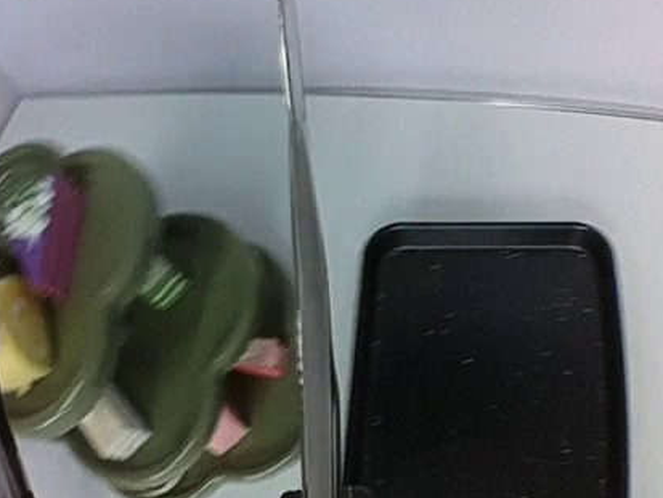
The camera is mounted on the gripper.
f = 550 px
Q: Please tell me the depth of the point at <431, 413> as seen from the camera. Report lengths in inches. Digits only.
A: 18.2
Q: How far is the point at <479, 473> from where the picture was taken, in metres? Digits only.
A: 0.431
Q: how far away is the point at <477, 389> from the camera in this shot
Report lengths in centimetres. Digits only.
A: 46.4
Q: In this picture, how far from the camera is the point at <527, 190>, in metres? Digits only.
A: 0.541
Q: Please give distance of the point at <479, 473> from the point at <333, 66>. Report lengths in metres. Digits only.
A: 0.470
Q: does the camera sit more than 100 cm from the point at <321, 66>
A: no
